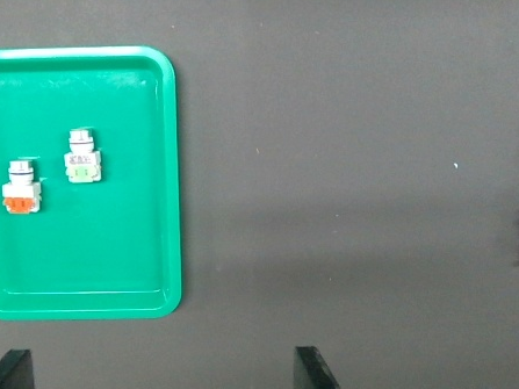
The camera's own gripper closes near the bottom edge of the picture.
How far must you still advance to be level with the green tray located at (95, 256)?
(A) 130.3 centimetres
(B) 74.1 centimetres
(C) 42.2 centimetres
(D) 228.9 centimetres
C
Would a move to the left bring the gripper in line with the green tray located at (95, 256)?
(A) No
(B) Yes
B
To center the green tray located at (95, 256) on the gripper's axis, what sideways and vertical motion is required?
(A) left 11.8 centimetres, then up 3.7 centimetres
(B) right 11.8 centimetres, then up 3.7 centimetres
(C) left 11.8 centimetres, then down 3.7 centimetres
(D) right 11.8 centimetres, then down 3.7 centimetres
C
